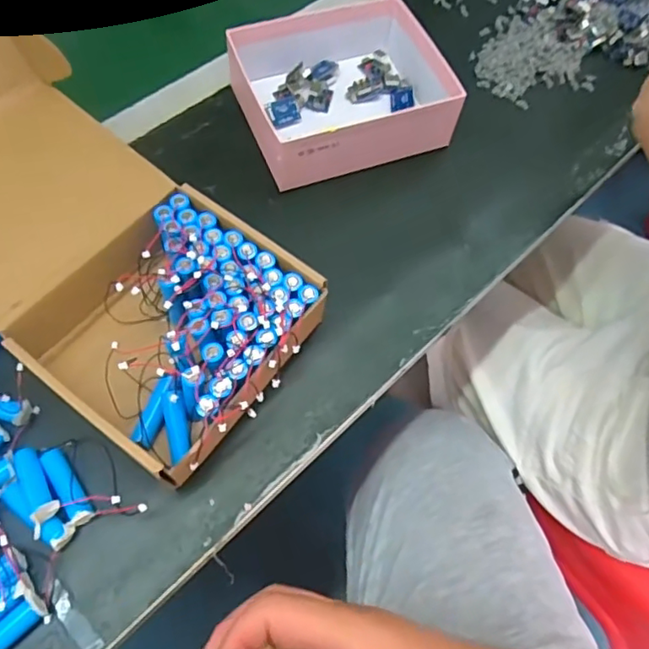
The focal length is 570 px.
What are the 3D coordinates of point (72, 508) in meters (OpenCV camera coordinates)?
(-0.155, 0.113, 0.350)

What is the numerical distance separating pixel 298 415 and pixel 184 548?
0.112m

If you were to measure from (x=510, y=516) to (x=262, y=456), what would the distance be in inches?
9.74

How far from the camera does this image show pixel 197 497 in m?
0.373

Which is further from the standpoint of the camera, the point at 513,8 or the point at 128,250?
the point at 513,8

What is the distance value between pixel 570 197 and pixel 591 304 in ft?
0.793

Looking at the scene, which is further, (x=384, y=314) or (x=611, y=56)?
(x=611, y=56)

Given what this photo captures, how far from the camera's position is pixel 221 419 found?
1.128 feet

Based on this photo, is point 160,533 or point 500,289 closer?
point 160,533

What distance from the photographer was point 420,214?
1.740 feet

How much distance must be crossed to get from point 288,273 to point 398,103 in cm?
23.3

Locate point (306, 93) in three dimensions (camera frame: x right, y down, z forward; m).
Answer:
(-0.016, -0.211, 0.522)

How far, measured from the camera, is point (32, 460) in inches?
14.37

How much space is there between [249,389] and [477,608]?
268mm

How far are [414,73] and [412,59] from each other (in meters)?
0.012

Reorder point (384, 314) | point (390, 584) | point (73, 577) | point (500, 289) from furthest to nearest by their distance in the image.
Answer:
point (500, 289) → point (390, 584) → point (384, 314) → point (73, 577)

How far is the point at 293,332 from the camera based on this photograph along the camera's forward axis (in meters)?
0.372

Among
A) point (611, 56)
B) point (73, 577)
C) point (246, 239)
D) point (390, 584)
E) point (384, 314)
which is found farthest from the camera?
point (611, 56)

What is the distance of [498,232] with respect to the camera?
0.493 metres

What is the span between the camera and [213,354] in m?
0.362

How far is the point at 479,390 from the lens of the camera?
2.131ft

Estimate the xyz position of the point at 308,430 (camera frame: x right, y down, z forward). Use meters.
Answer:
(-0.011, 0.073, 0.396)

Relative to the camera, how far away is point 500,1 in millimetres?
606
